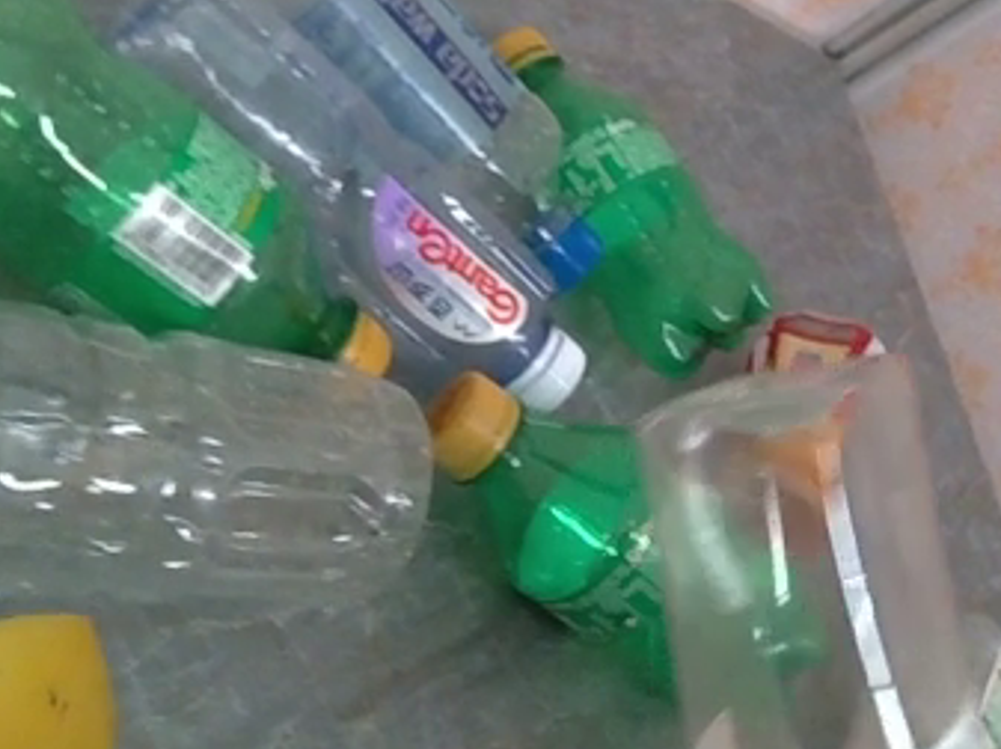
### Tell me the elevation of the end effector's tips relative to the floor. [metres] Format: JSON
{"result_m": 0.221}

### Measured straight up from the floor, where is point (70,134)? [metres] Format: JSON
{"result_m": 0.055}

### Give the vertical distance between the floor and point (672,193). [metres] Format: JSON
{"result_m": 0.060}

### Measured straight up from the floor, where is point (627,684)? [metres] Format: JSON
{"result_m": 0.000}

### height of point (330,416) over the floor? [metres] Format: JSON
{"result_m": 0.062}

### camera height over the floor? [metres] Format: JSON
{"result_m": 0.285}

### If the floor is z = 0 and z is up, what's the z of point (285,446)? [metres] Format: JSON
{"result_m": 0.062}

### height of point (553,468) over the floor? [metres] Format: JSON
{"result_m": 0.044}

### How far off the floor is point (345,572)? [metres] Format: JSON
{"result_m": 0.052}

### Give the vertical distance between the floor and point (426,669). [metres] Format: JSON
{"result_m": 0.000}

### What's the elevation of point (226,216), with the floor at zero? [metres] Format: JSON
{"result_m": 0.057}

